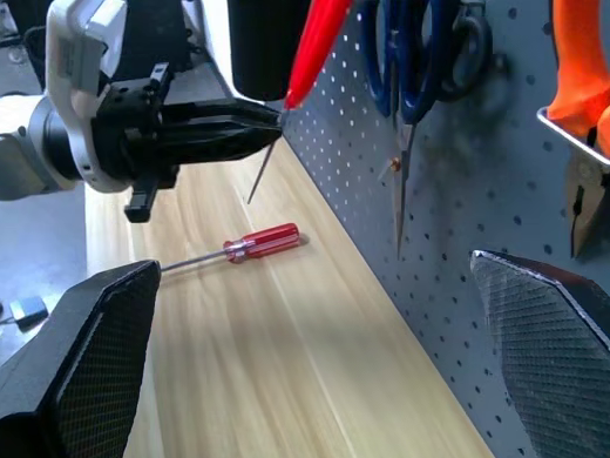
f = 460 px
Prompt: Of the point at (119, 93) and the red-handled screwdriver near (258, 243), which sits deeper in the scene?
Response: The red-handled screwdriver near (258, 243) is deeper.

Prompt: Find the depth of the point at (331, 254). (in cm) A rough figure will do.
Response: The point at (331, 254) sits about 50 centimeters away.

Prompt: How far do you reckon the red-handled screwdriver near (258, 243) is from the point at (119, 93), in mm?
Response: 250 millimeters or so.

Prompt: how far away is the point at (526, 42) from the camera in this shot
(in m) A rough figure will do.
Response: Approximately 0.22 meters.

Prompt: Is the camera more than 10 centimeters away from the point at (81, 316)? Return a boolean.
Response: False

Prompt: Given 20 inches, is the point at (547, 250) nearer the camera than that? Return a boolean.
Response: True

